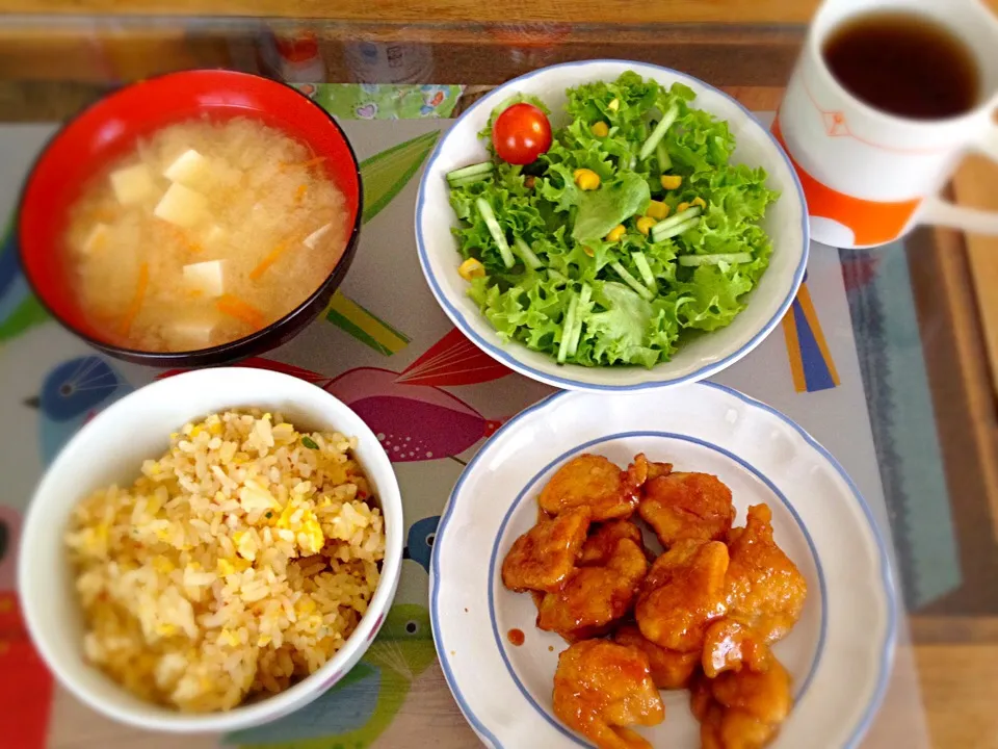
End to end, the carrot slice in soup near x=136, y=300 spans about 2.9 cm.
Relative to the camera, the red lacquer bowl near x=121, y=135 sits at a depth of 43.0 cm.
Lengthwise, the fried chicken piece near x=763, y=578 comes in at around 5.2 cm.
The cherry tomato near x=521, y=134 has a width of 2.5 cm.
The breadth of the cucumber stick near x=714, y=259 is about 0.4 cm.
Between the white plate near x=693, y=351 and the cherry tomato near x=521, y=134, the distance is 12.0 cm.
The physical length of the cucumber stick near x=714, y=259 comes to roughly 3.1 cm.
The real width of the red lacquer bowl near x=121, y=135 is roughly 13.4 cm.
